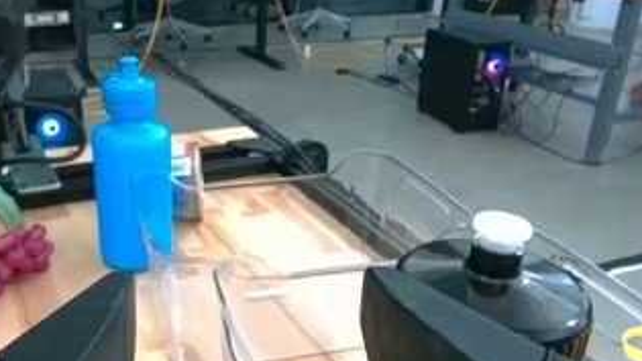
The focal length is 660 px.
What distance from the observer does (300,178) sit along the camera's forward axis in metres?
0.830

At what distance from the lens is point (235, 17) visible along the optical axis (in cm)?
523.8

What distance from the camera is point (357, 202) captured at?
29.27 inches

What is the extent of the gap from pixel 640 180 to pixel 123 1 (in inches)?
137.73

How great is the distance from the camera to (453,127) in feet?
12.569

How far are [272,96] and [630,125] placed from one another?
2.008 meters

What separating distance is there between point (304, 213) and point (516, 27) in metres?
3.190

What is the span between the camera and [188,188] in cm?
70.1

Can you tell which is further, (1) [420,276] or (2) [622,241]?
(2) [622,241]

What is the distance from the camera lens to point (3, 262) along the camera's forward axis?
55.4cm

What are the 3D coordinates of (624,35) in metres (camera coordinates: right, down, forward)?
(1.339, -0.649, 3.290)

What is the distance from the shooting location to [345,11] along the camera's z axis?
5278 mm

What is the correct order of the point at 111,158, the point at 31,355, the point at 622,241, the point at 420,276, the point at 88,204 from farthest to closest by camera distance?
the point at 622,241, the point at 88,204, the point at 111,158, the point at 420,276, the point at 31,355

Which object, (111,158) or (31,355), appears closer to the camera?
(31,355)

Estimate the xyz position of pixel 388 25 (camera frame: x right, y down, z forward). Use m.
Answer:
(0.496, -1.211, 5.417)

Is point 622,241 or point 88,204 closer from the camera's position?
point 88,204

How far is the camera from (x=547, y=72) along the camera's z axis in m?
3.831

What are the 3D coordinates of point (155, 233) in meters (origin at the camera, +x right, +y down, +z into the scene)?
(-0.155, 0.050, 0.609)

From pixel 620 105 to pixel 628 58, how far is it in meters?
0.320

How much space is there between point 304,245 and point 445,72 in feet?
10.678

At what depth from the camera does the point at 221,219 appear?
0.734m

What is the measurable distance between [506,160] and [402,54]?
1.748 m

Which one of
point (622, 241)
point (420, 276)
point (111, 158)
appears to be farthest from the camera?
point (622, 241)
